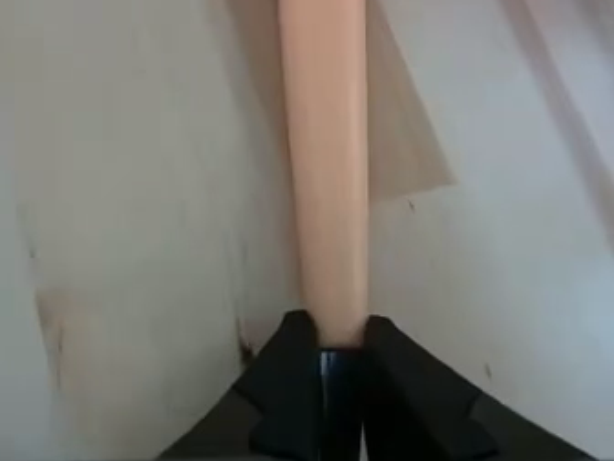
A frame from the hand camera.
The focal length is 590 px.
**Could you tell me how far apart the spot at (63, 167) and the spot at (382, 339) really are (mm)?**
Approximately 57 millimeters.

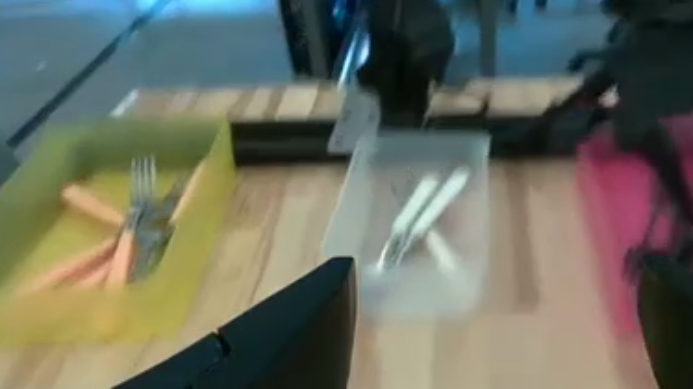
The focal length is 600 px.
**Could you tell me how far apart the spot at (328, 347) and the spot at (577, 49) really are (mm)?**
Approximately 2756 millimeters.

